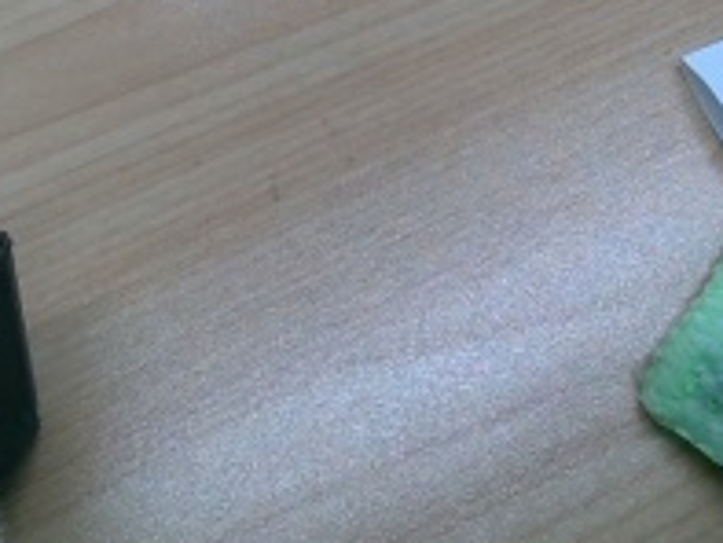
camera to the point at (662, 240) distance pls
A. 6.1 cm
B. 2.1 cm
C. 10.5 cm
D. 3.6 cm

C

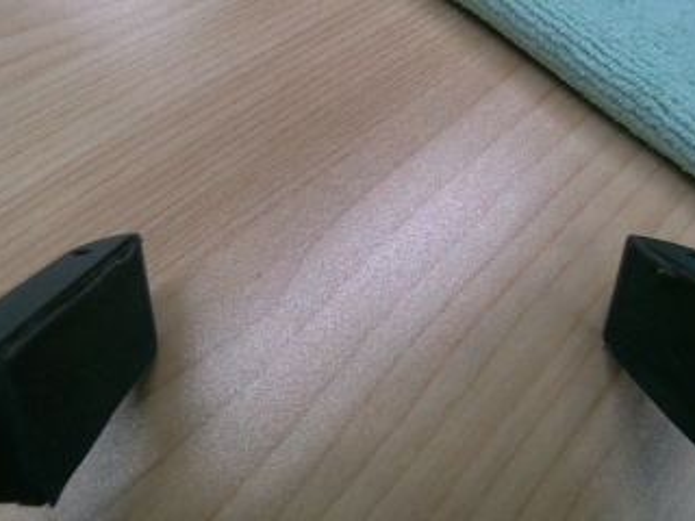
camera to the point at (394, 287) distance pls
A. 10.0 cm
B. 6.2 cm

A

